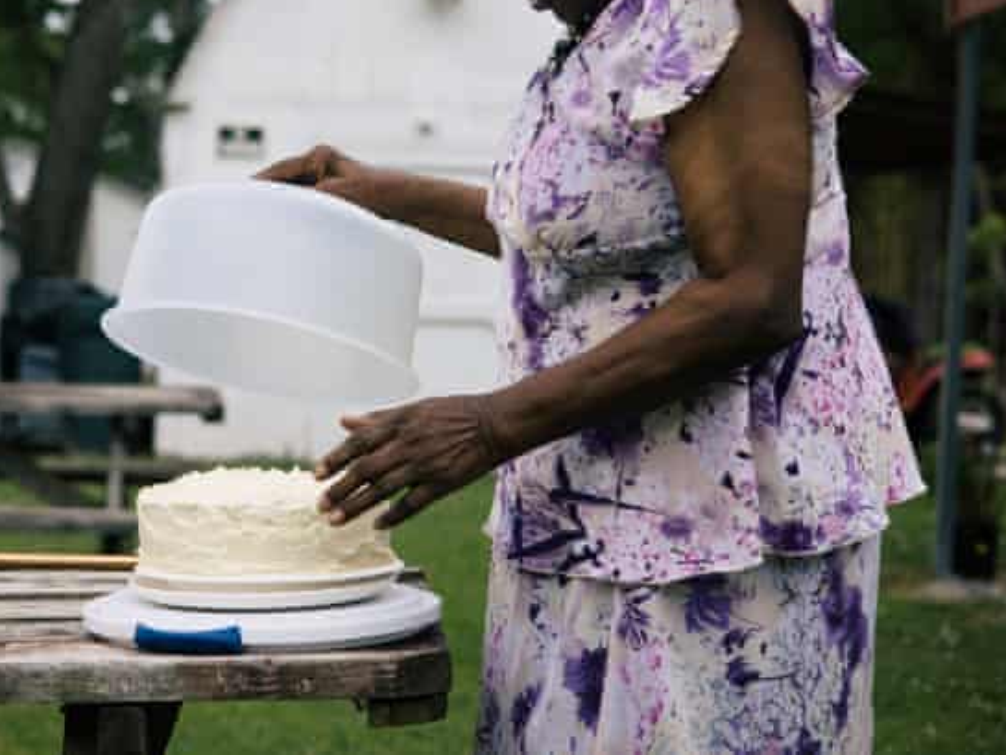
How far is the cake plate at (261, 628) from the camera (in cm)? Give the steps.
Endpoints: (83, 622), (440, 617)
True size ≈ 39.6 cm
Size in the image = sqrt((440 - 83)^2 + (622 - 617)^2) = 357 px
Focal length ≈ 1950 px
Depth = focal length * true size / size in the image = 1950 * 39.6 / 357 = 216.3 cm
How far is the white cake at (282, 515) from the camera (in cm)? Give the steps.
Endpoints: (138, 535), (388, 535)
True size ≈ 29.0 cm
Size in the image = 388 - 138 = 250 px
Depth = focal length * true size / size in the image = 1950 * 29.0 / 250 = 226.2 cm
